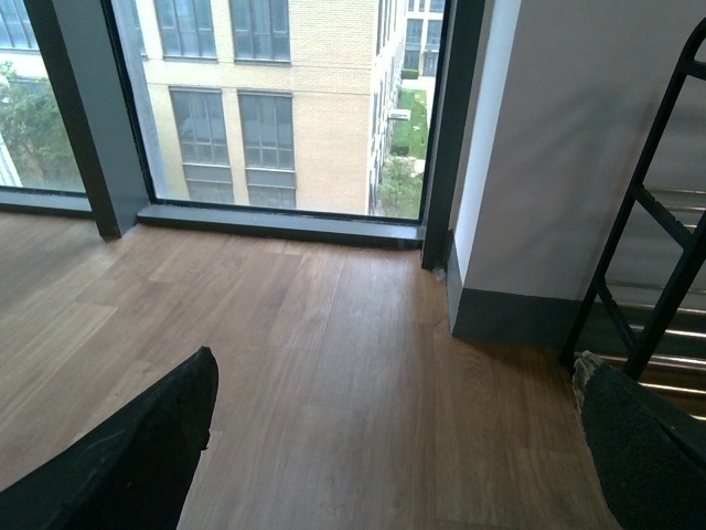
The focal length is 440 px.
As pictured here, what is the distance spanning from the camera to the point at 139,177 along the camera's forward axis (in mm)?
1220

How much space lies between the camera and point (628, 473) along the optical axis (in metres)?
0.081

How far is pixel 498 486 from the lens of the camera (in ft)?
1.975

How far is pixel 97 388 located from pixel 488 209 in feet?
2.347

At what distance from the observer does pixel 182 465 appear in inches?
3.29

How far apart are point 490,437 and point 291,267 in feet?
1.980

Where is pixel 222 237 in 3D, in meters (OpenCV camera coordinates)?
(-0.355, -0.091, 1.200)

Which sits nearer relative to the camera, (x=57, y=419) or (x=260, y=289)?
(x=57, y=419)

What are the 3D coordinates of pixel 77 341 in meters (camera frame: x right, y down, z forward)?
(-0.526, 0.135, 0.836)

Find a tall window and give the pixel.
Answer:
[277, 99]

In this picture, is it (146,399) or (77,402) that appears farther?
(77,402)

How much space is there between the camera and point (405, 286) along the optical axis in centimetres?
102.0

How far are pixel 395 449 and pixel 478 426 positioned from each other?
137 millimetres

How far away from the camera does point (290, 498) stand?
591mm

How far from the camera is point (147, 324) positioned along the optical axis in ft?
2.889

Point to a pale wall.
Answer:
(552, 145)

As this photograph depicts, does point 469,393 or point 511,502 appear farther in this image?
point 469,393

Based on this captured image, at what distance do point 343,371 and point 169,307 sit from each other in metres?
0.412

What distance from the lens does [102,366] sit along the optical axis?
2.569 ft
